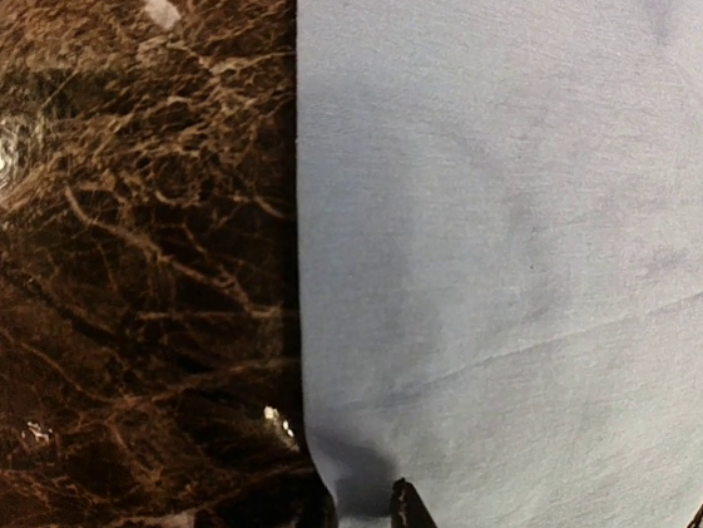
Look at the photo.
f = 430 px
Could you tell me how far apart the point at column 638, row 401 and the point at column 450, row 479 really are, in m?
about 0.065 m
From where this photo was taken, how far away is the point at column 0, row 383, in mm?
about 58 mm
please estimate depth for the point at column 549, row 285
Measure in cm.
about 9.3 cm
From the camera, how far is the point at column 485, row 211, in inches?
about 3.4 in
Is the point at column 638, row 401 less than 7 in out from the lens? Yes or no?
yes
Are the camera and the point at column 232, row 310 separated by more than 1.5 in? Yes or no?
yes
